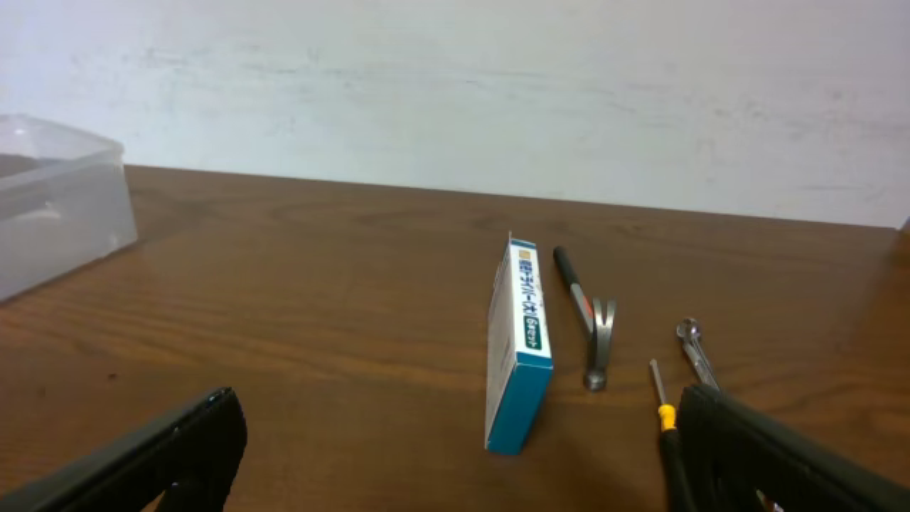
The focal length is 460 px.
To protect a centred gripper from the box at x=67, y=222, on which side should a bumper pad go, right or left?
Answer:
left
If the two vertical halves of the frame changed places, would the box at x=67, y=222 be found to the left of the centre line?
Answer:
no
